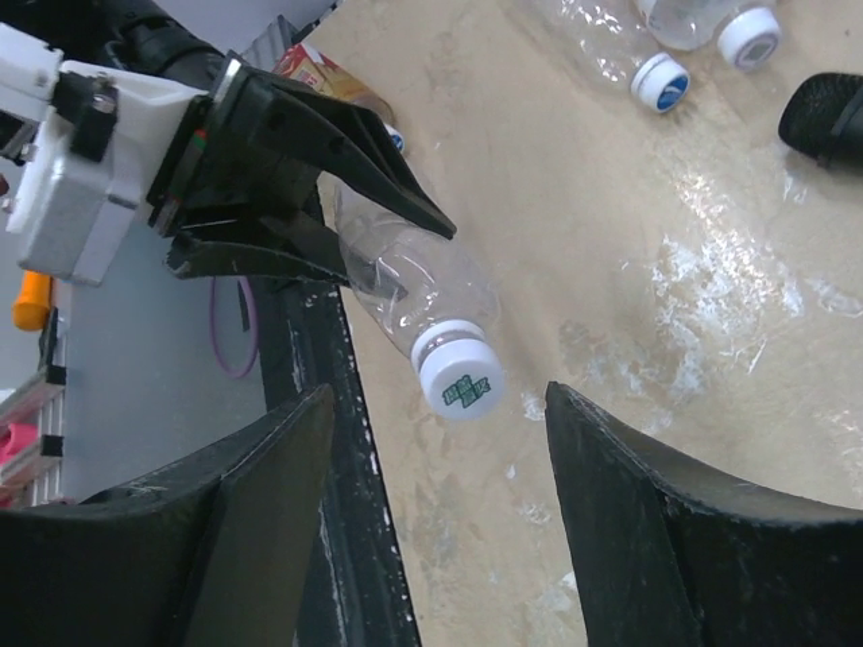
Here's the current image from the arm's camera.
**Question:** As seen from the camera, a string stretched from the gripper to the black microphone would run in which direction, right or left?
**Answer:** right

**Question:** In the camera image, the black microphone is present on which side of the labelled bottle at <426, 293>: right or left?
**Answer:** right

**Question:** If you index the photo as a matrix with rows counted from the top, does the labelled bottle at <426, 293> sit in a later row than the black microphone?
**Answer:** yes

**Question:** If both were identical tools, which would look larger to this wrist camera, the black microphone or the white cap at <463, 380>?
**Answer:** the white cap

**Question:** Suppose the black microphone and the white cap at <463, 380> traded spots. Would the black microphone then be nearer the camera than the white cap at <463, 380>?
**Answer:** yes

